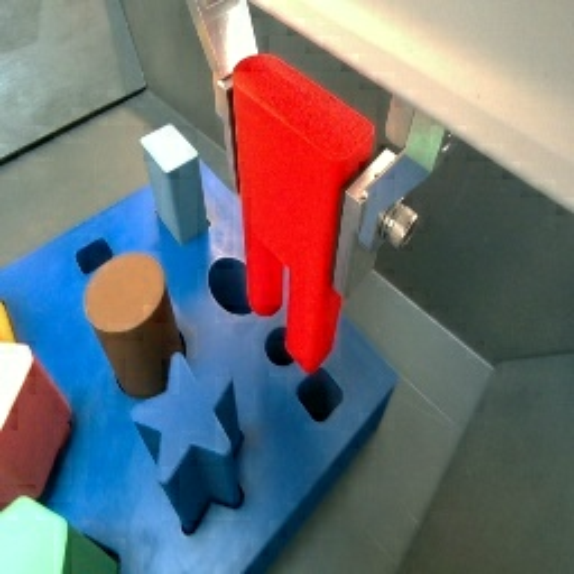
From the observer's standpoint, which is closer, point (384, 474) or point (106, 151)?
point (384, 474)

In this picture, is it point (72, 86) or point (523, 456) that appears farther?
point (72, 86)

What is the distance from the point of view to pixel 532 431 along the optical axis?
20.9cm

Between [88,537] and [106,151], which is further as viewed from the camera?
[106,151]

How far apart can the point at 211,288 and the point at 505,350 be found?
226mm

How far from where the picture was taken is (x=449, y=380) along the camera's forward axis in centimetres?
26.8

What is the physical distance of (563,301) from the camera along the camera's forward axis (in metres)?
0.231

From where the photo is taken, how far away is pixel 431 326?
0.962ft

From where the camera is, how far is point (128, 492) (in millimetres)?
177

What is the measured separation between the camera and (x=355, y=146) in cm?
10.1

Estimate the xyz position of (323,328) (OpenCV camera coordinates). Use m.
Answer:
(0.019, 0.013, 0.151)

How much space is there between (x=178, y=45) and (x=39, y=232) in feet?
0.719

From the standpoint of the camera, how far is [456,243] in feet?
0.882

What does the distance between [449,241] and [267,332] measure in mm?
155

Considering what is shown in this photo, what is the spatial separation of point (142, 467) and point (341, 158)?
15.8 centimetres

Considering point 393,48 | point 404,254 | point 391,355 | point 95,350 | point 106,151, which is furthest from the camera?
point 106,151

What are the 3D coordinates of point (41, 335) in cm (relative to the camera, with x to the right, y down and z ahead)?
(-15.4, 2.3, 22.4)

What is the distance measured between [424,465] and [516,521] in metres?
0.062

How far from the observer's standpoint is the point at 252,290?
18.1cm

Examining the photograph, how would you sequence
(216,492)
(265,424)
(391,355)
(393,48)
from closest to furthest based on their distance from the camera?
(393,48), (216,492), (265,424), (391,355)

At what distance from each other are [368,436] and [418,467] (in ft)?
0.119

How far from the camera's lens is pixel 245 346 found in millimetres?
222

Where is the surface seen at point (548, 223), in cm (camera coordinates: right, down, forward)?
(17.3, -3.1, 22.4)
